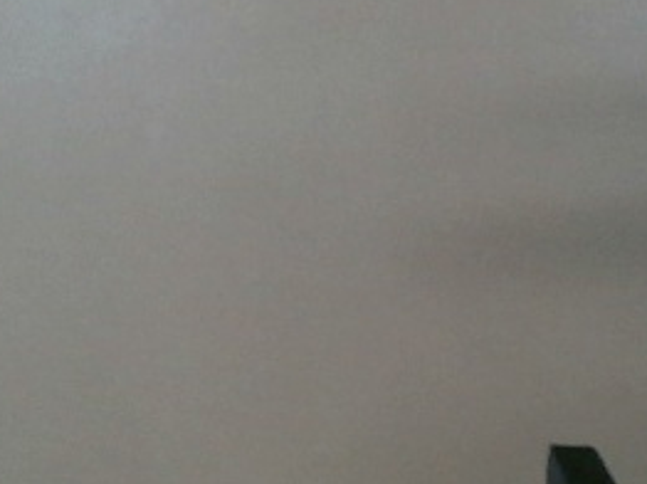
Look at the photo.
camera depth of the spot at pixel (146, 396) (centimeters) = 62.2
measured depth of the spot at pixel (292, 280) (centimeters) = 60.7
distance camera to the spot at pixel (480, 16) (centimeters) = 57.2
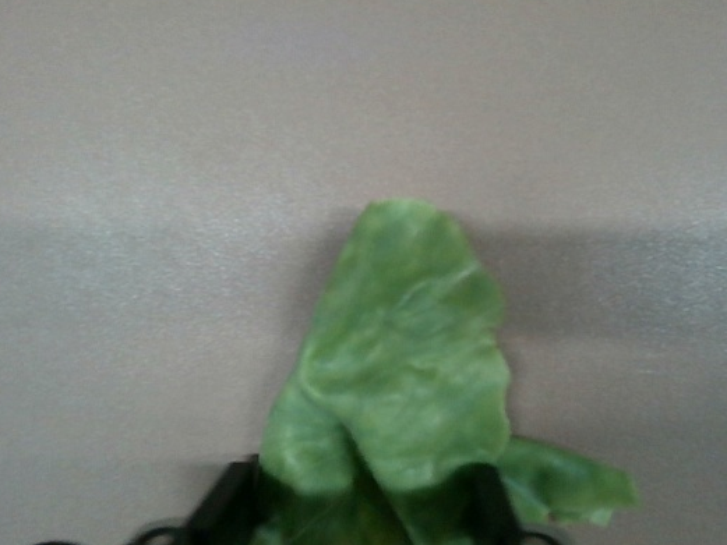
camera depth of the spot at pixel (614, 466) (centimeters) = 14.5
measured depth of the spot at pixel (196, 537) (centimeters) = 11.9
distance camera to the spot at pixel (558, 71) (centimeters) = 14.7
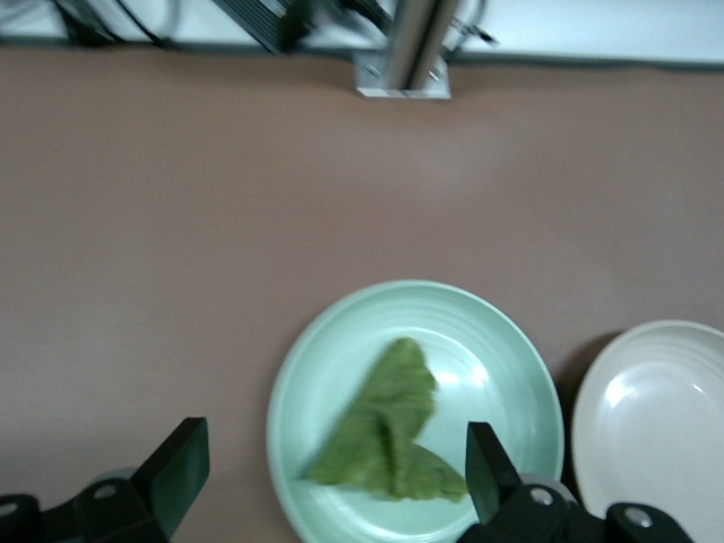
camera depth of the spot at pixel (162, 286) (centimeters) = 31.2
measured depth of the spot at pixel (695, 318) (centimeters) = 37.7
distance camera to the spot at pixel (639, 405) (centimeters) = 33.9
